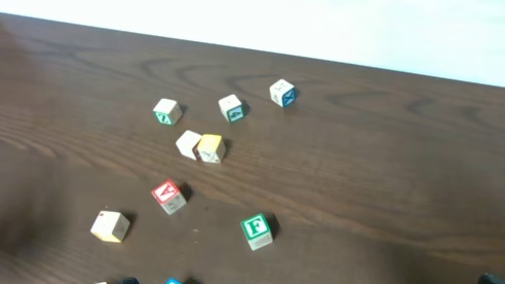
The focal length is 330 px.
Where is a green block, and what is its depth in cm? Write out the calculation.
Location: (256, 231)
Opposite edges: (251, 217), (263, 245)
Apparent size = √((263 − 251)² + (245 − 217)²) = 30 px
Actual size ≈ 3.9 cm
Depth = focal length × actual size / apparent size = 330 × 3.9 / 30 = 42.9 cm
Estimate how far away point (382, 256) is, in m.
0.415
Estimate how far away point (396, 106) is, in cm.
55.6
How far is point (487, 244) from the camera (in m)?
0.415
